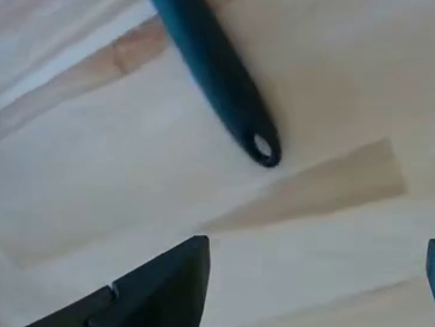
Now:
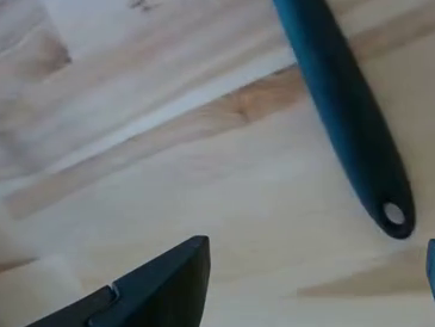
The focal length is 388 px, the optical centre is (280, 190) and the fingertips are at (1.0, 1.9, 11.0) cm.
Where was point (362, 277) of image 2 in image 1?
[249, 207]
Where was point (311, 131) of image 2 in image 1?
[181, 77]
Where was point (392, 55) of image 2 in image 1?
out of view
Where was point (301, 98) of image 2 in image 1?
[168, 46]
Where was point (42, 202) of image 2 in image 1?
out of view
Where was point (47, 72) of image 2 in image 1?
out of view
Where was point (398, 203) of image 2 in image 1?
[265, 138]
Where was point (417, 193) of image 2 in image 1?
[280, 127]
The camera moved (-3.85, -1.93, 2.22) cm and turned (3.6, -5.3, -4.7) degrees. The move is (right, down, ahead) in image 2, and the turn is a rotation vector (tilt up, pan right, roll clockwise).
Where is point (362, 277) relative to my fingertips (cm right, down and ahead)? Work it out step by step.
Same point in image 1: (249, 207)
Lens distortion: small
Without the rotation = (249, 207) rotated by (-3.6, 5.3, 4.7) degrees = (283, 230)
Shift in x = 283 - 362 = -79 px
Pixels from centre = 283 - 280 = 3 px
Depth = (focal length * move right - pixels from centre * move ahead) / shift = (388 * (-3.85) - 3 * 2.22) / (-79) = (-1493.8 - 6.66) / (-79) = -1500.46 / (-79) = 19.0 cm
Right of the camera = (x - centre x) * depth / focal length = (362 - 280) * 19.0 / 388 = 4.0 cm
Down from the camera = (y - centre y) * depth / focal length = (277 - 190) * 19.0 / 388 = 4.3 cm
From the fingertips = (right, down, depth) - fingertips = (4.0, 4.3, 19.0) - (1.0, 1.9, 11.0) = (3.0, 2.4, 8.0) cm
If I closed now, would that point be between the fingertips? no
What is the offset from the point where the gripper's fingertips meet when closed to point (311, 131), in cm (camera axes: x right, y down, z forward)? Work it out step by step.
Same point in image 1: (181, 77)
Lens distortion: small
Without the rotation = (181, 77) rotated by (-3.6, 5.3, 4.7) degrees = (228, 99)
Shift in x = 228 - 311 = -83 px
Pixels from centre = 228 - 280 = -52 px
Depth = (focal length * move right - pixels from centre * move ahead) / shift = (388 * (-3.85) - (-52) * 2.22) / (-83) = (-1493.8 - (-115.44)) / (-83) = -1378.36 / (-83) = 16.6 cm
Right of the camera = (x - centre x) * depth / focal length = (311 - 280) * 16.6 / 388 = 1.3 cm
Down from the camera = (y - centre y) * depth / focal length = (131 - 190) * 16.6 / 388 = -2.5 cm
From the fingertips = (right, down, depth) - fingertips = (1.3, -2.5, 16.6) - (1.0, 1.9, 11.0) = (0.3, -4.4, 5.6) cm
If I closed now, would that point be between the fingertips? no
